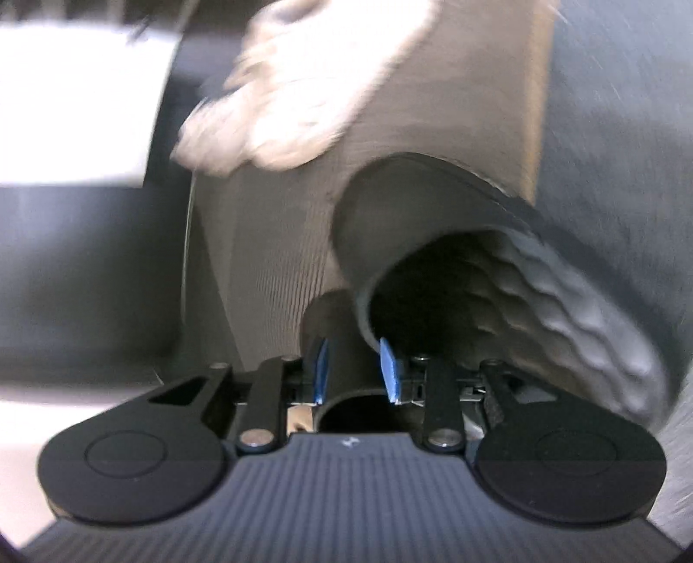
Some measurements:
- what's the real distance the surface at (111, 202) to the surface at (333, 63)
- roughly 84.7 cm
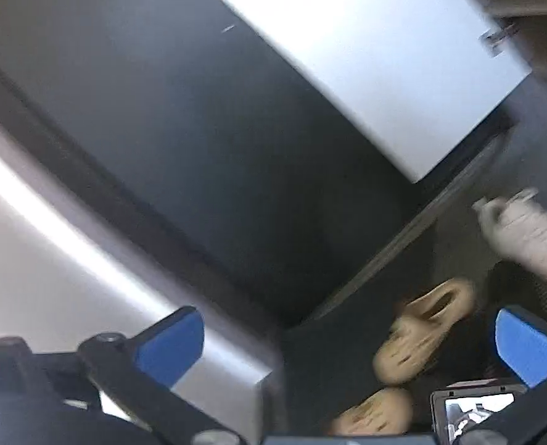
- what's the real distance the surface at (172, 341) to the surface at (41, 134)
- roughly 127.4 cm
